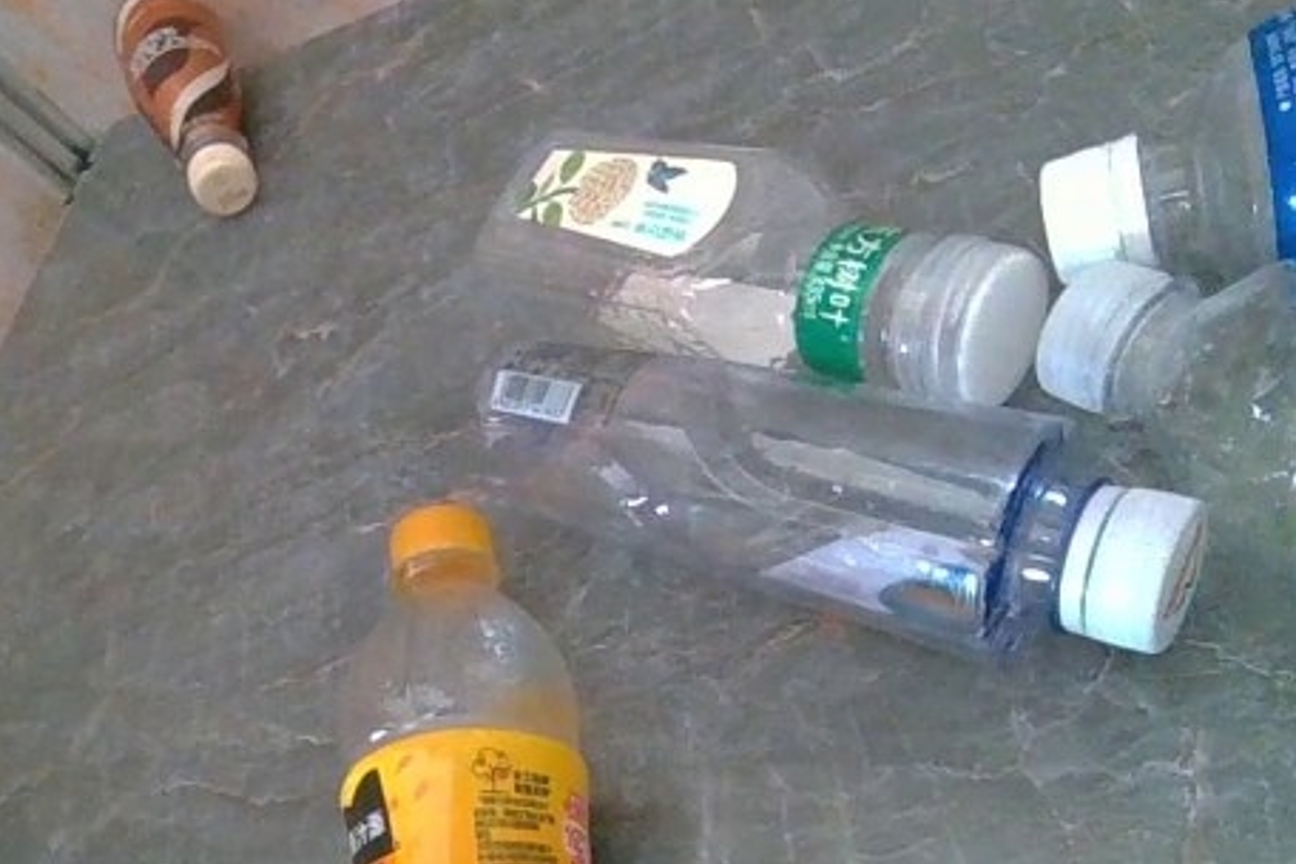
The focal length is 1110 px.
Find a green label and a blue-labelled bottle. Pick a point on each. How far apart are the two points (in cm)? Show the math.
Green label: pixel (837, 285), depth ≈ 27.3 cm
Blue-labelled bottle: pixel (942, 524), depth ≈ 22.7 cm
Offset in the image plane ≈ 6.1 cm
Depth offset = 27.3 - 22.7 = 4.6 cm
Distance = sqrt(offset in the image plane^2 + depth offset^2) = sqrt(6.1^2 + 4.6^2) = 7.6 cm
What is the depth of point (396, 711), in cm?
27.2
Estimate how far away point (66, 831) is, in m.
0.42
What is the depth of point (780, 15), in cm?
40.4
